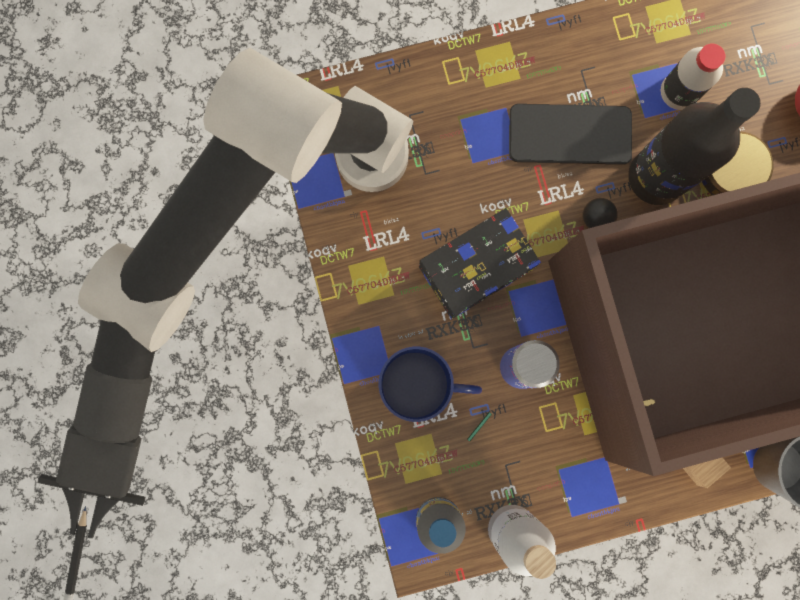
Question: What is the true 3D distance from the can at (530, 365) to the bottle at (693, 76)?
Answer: Approximately 403 mm.

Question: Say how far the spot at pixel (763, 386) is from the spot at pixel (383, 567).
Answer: Approximately 878 mm.

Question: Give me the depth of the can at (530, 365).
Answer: Approximately 1030 mm.

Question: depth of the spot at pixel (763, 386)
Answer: Approximately 1158 mm.

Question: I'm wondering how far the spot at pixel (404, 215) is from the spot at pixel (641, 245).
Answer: Approximately 304 mm.

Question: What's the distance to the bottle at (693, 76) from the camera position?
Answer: Approximately 1102 mm.

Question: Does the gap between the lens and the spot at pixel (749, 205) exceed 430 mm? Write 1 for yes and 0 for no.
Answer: 1

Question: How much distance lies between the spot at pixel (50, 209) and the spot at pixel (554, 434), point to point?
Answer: Approximately 1173 mm.

